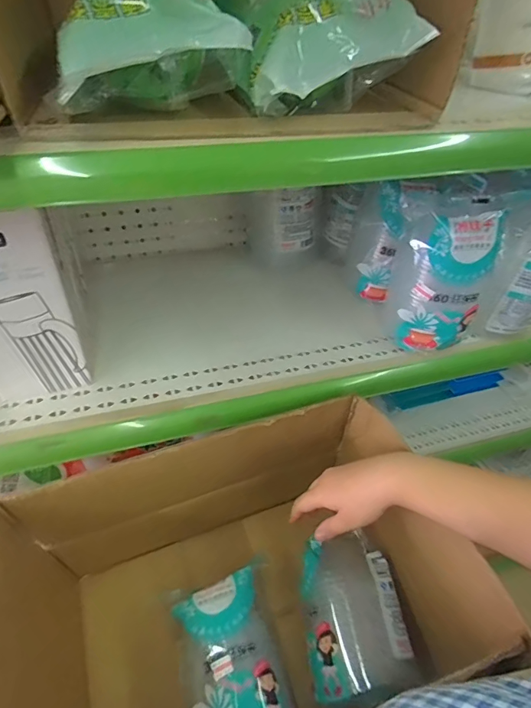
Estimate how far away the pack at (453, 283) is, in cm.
51.3
